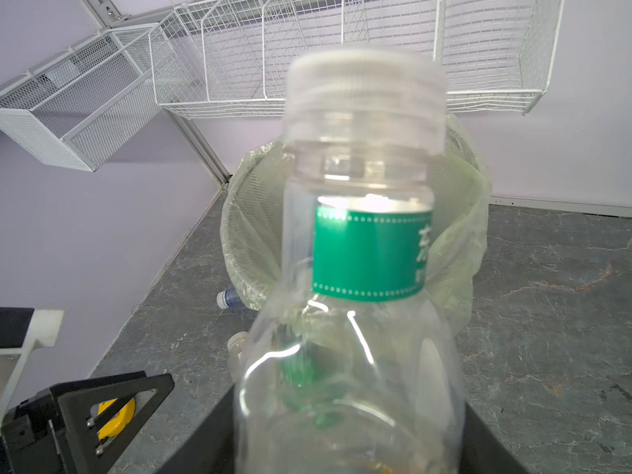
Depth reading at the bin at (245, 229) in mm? Roughly 307 mm
